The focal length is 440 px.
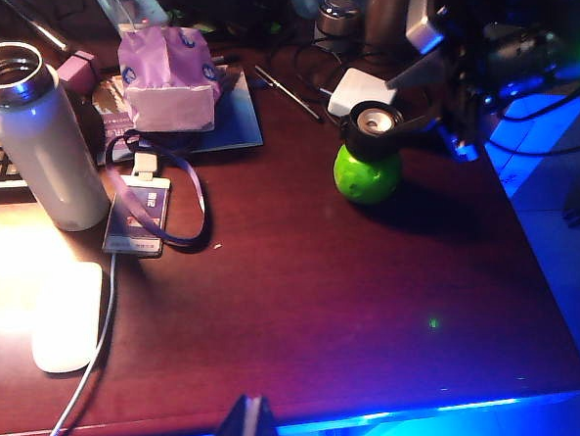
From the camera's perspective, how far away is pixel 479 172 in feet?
1.980

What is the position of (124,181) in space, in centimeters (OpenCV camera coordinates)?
(-19.8, -4.3, 53.8)

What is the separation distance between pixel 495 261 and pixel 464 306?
0.078m

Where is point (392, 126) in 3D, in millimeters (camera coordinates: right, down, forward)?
(112, -99, 486)

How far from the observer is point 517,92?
1.280ft

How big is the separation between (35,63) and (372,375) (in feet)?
1.349

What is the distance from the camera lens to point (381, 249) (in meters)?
0.524

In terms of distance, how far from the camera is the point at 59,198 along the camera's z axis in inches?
17.92

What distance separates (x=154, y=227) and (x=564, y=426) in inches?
49.70

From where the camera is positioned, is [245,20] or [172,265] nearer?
[172,265]

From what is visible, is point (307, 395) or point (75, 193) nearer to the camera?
point (307, 395)

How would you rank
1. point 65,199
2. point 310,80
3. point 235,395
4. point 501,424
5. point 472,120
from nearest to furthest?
point 472,120
point 235,395
point 65,199
point 310,80
point 501,424

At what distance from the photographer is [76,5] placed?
73.7cm

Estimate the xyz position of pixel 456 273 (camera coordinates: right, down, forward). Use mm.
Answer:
(193, 65, 513)

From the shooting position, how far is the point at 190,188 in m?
0.550

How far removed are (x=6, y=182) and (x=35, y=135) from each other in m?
0.171

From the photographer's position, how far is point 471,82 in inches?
15.56

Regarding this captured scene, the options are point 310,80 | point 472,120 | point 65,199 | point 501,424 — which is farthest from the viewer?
point 501,424

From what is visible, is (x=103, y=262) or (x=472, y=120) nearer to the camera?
(x=472, y=120)

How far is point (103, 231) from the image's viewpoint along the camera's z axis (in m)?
0.506

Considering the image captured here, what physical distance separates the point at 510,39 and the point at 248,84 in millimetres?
376

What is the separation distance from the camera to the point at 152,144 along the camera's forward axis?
56.4 centimetres

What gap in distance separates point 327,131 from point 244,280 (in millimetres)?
257
